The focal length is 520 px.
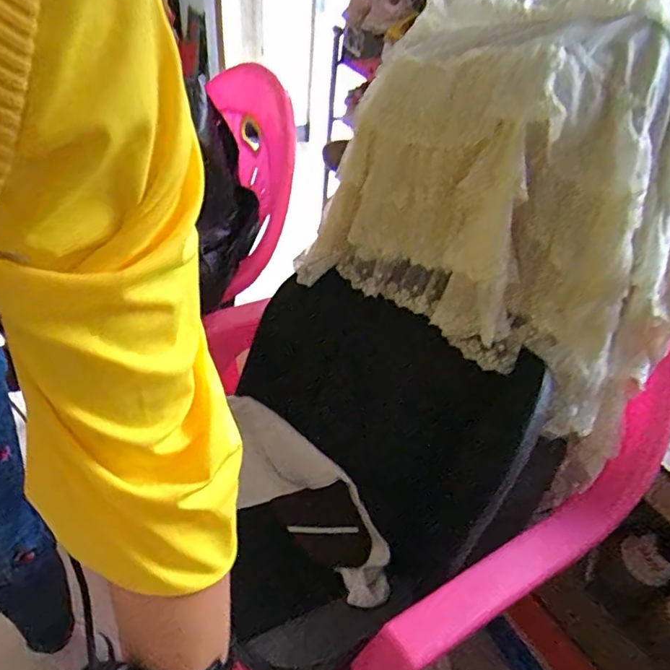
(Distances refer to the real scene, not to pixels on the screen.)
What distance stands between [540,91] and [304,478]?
52.8cm

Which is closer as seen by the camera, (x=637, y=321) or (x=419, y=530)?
(x=637, y=321)

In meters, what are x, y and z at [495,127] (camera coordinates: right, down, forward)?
(0.147, -0.189, 0.514)

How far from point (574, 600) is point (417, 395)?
49.5 cm

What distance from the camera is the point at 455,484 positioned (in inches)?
25.48

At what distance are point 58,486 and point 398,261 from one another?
1.590 feet

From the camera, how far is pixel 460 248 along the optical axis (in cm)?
56.7

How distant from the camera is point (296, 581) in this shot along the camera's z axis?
667mm

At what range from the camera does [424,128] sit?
573 millimetres

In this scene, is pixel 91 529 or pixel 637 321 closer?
pixel 91 529

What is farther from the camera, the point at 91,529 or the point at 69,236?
the point at 91,529

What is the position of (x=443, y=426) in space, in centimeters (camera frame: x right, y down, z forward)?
(13.7, 11.8, 65.6)

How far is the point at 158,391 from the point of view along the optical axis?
0.261m

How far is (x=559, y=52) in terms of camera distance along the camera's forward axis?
1.574 ft

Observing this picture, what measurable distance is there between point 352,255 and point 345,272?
0.035m

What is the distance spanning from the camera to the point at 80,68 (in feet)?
0.590

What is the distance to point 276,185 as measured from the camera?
836 millimetres

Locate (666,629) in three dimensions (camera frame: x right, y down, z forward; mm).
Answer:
(474, 424, 726)

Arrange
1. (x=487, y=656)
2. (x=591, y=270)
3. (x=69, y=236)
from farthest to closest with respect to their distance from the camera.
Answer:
(x=487, y=656) → (x=591, y=270) → (x=69, y=236)

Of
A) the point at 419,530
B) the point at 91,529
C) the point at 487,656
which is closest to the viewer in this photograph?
the point at 91,529

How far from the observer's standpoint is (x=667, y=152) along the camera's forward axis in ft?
1.737

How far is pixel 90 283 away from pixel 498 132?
1.389ft

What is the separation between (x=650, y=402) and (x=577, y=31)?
359 mm
